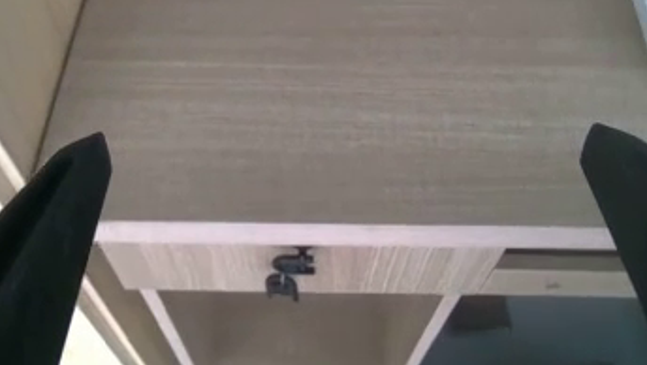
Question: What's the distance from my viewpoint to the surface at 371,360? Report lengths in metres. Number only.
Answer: 0.925

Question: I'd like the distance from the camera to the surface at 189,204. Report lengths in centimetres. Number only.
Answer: 37.3

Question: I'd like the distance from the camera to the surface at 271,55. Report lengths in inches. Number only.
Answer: 17.4

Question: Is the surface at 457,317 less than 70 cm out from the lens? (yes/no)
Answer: No

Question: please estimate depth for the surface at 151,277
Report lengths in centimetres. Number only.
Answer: 46.4

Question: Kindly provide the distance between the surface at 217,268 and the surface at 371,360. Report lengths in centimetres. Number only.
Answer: 54.5

